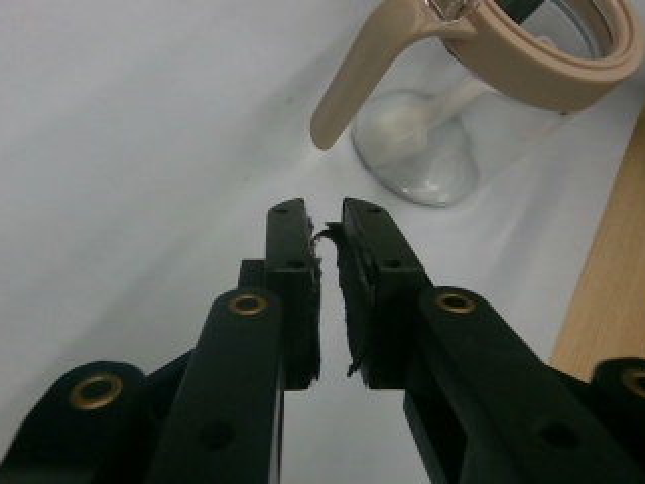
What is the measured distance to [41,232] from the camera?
15.6 centimetres

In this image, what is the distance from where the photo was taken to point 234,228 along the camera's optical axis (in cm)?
18.4

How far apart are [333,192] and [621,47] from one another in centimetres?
12.1

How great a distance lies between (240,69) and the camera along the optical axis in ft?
0.724

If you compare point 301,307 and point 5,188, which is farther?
point 5,188

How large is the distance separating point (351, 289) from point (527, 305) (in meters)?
0.156

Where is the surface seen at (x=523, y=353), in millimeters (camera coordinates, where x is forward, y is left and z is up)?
(65, -29, -16)

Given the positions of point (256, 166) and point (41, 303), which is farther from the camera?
point (256, 166)

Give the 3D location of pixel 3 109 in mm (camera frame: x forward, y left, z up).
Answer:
(170, 131, 54)

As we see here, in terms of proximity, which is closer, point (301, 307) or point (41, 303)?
point (301, 307)

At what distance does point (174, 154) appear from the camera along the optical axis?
188 millimetres

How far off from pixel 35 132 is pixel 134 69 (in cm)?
5.4

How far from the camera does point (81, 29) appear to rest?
0.651ft

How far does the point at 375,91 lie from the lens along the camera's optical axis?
0.247 m

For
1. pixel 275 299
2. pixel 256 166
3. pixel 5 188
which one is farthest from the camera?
pixel 256 166

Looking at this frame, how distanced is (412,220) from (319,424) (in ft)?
0.348

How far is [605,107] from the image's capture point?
0.321 m

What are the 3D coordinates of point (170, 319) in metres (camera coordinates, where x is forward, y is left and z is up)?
(0.160, 0.057, -0.029)

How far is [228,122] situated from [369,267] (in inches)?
5.62

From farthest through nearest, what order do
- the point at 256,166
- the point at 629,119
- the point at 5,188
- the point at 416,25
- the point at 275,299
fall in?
1. the point at 629,119
2. the point at 256,166
3. the point at 5,188
4. the point at 416,25
5. the point at 275,299

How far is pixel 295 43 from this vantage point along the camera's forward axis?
242mm

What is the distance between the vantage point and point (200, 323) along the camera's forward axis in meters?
0.163

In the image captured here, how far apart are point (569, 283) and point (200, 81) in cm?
21.5
